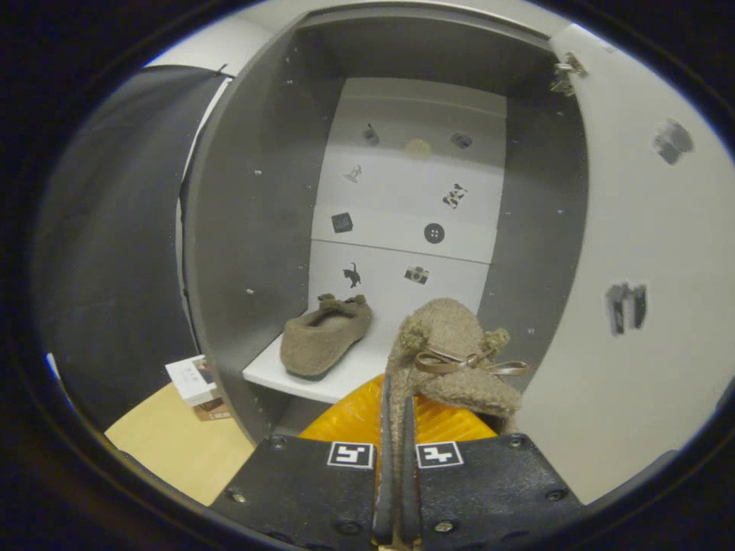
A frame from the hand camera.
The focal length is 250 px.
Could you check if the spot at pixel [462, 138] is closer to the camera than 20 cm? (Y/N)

N.

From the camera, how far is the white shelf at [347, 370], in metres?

0.296 m.

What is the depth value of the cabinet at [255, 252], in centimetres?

28.2 cm.

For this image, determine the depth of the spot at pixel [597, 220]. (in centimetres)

14.4 cm.

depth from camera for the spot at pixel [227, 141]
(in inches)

6.8 in.

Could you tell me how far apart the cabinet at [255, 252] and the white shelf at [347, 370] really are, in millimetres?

205 mm.

